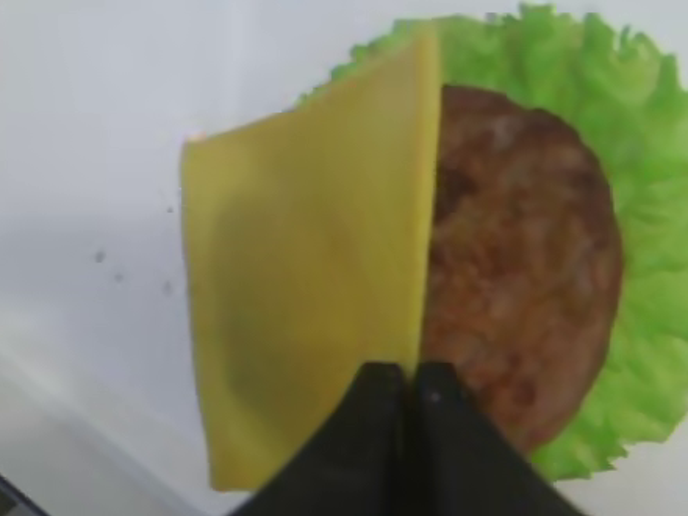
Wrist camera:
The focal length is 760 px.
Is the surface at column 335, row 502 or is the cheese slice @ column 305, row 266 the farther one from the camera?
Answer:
the cheese slice @ column 305, row 266
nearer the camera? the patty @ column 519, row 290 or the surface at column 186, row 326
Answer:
the patty @ column 519, row 290
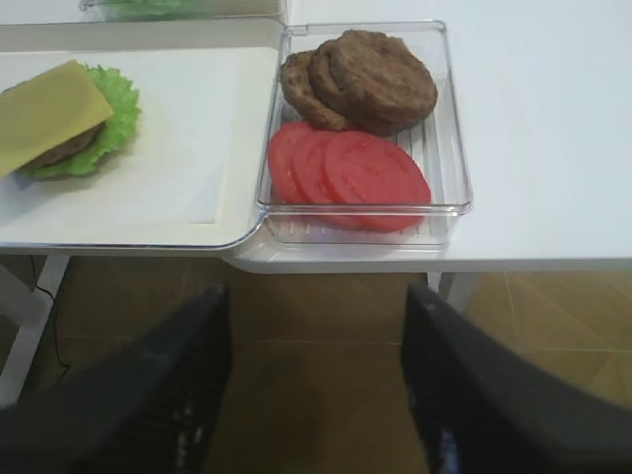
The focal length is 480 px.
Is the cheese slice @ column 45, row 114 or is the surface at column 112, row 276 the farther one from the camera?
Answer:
the surface at column 112, row 276
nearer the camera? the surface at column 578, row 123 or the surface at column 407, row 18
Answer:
the surface at column 578, row 123
